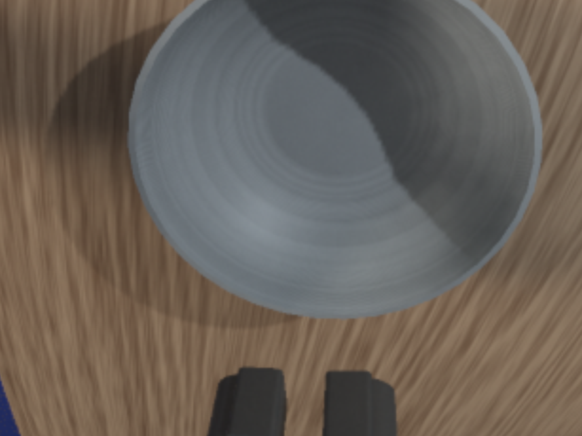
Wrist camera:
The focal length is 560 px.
| depth reading for the bowl at [334, 135] (cm) | 26 |
| depth order the surface at [207, 31] vs the surface at [457, 417] - farther | surface at [457, 417] |
| depth to the surface at [550, 393] (cm) | 36 |
